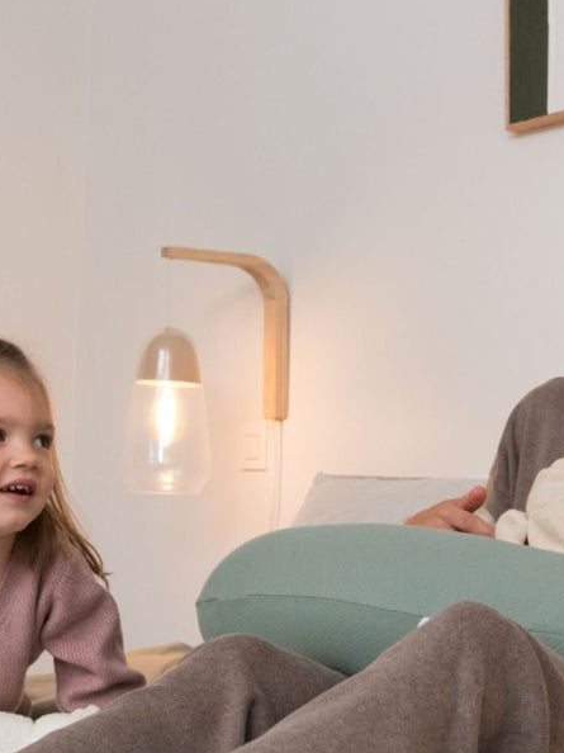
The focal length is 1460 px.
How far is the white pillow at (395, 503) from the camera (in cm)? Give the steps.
Opposite edges: (304, 497), (467, 492)
Actual size ≈ 27.2 cm
Size in the image = sqrt((467 - 304)^2 + (497 - 492)^2) = 163 px
Depth = focal length * actual size / size in the image = 1460 * 27.2 / 163 = 243.6 cm
